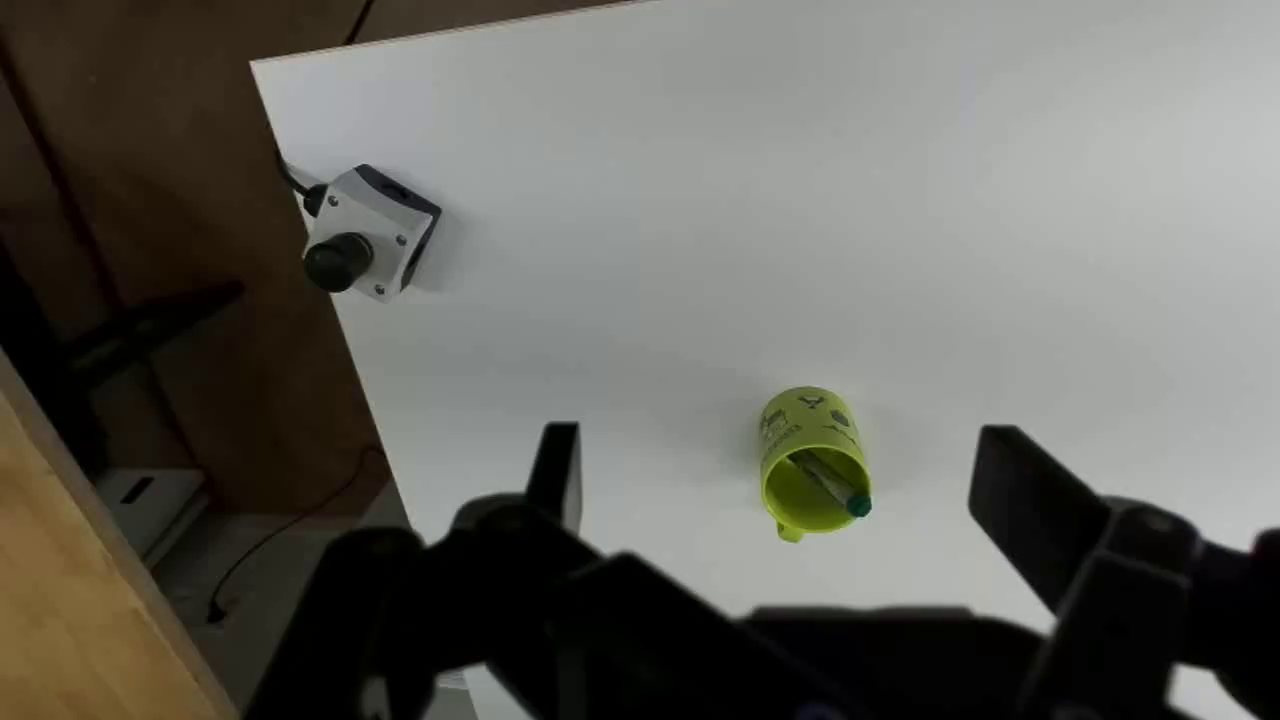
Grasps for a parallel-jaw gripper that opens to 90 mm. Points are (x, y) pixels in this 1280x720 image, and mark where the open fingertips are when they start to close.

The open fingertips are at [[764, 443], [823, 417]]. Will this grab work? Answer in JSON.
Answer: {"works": false, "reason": "finger_hits_object"}

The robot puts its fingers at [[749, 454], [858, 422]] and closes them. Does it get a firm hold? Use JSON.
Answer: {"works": true}

